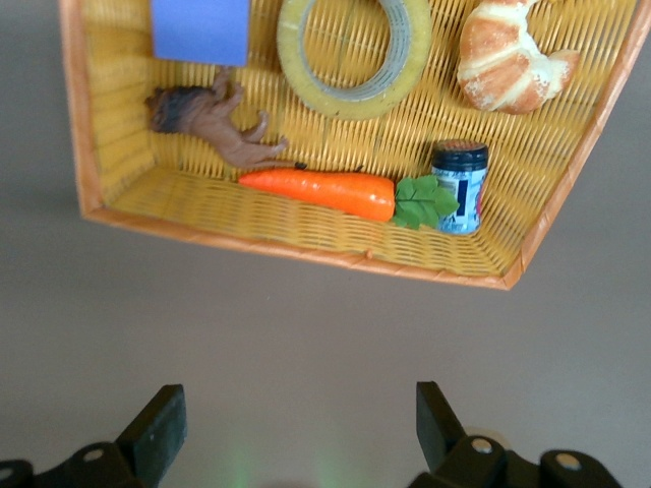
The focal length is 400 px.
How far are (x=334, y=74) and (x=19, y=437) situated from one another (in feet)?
1.805

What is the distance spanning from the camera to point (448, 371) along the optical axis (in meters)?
0.513

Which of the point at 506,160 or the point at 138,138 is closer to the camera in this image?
the point at 138,138

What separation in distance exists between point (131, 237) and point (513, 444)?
613mm

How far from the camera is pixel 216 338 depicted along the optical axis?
444 millimetres

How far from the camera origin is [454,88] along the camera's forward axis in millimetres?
351

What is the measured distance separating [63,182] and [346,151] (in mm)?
256

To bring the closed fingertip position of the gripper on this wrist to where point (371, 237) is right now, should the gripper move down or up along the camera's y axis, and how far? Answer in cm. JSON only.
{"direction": "up", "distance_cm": 6.7}

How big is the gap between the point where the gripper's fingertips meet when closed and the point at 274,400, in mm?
365

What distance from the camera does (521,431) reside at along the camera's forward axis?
1.933 ft

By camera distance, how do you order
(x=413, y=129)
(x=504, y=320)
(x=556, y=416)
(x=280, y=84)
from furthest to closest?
(x=556, y=416)
(x=504, y=320)
(x=413, y=129)
(x=280, y=84)

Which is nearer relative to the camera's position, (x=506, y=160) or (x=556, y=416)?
(x=506, y=160)

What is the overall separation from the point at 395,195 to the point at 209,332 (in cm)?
25.4

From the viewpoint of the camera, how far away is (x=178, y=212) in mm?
324

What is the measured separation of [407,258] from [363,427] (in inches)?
11.64

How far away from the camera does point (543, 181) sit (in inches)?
13.94

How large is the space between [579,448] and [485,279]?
0.456 metres

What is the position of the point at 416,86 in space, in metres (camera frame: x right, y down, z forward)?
(0.079, -0.140, 0.347)

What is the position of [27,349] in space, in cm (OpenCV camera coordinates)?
(-32.3, 11.2, 42.0)

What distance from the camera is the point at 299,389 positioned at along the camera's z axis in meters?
0.495

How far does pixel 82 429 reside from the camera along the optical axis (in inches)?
18.87

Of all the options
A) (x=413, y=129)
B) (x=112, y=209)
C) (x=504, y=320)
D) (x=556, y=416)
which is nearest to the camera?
(x=112, y=209)

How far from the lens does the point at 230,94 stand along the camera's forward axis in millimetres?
321

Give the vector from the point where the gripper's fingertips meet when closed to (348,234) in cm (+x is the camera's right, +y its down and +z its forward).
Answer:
(3.0, -7.0, 20.0)

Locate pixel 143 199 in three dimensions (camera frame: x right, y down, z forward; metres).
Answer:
(-0.150, -0.038, 0.321)

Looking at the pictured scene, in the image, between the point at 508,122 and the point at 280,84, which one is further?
the point at 508,122

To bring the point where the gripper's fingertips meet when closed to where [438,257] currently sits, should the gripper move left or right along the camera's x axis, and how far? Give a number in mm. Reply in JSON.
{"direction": "right", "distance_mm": 119}
